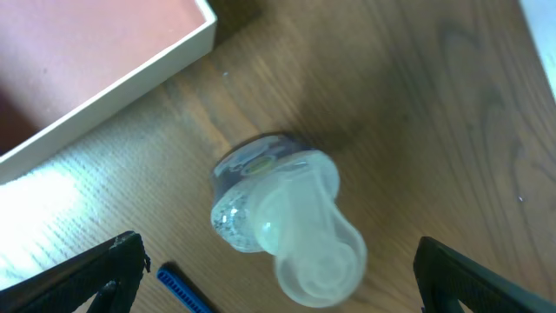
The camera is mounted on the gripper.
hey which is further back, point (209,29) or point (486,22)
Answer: point (486,22)
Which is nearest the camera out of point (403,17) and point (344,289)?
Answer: point (344,289)
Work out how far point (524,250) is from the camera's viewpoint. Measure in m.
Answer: 0.369 metres
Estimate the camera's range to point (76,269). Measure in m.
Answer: 0.066 metres
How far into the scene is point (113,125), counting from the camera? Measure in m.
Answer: 0.226 metres
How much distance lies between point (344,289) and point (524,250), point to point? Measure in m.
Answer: 0.412 metres
